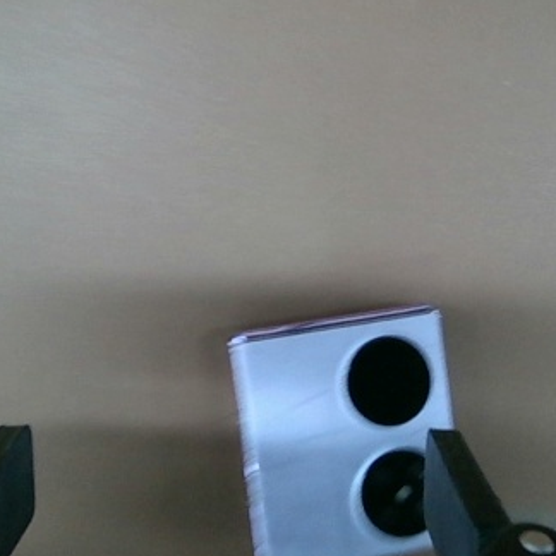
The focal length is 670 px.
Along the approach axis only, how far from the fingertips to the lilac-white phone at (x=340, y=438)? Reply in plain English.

The approach-axis offset between the TCP and the lilac-white phone at (x=340, y=438) is 3.0 cm.

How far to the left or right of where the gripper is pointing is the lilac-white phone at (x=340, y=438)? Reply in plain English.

The left/right gap between the gripper fingers and the lilac-white phone at (x=340, y=438) measures 3.0 cm to the right.

